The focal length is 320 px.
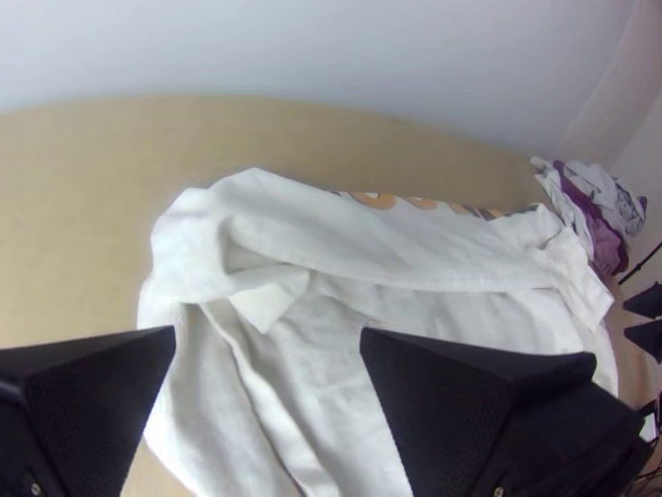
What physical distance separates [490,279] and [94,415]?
30.4cm

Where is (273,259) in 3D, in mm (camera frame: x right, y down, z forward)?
(-34, 6, 185)

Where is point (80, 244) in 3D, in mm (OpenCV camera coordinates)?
(-172, -4, 170)

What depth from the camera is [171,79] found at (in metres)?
0.38

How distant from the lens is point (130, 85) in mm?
354

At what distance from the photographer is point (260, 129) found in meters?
0.32

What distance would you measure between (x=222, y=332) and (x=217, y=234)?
0.197ft

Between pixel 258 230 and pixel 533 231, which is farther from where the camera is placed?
pixel 533 231

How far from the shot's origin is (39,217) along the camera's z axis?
0.16 meters

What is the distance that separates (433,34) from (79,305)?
61.4cm

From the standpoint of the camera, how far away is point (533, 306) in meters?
0.29

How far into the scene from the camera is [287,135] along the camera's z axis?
0.33 m

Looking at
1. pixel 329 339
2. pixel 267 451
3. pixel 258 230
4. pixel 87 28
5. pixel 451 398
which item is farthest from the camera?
pixel 87 28

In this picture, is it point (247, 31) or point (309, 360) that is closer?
point (309, 360)

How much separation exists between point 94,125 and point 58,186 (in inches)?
3.71

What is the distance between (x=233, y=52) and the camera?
383 millimetres

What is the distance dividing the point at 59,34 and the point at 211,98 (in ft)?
0.86

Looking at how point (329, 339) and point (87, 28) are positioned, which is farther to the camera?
point (87, 28)

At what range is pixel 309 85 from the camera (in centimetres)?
47.2

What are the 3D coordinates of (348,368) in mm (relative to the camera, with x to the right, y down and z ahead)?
(14, 77, 197)

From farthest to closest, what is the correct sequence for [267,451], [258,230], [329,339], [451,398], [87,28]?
[87,28], [329,339], [258,230], [267,451], [451,398]

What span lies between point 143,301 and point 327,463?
5.84 inches

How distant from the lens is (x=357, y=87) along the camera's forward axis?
1.650 ft
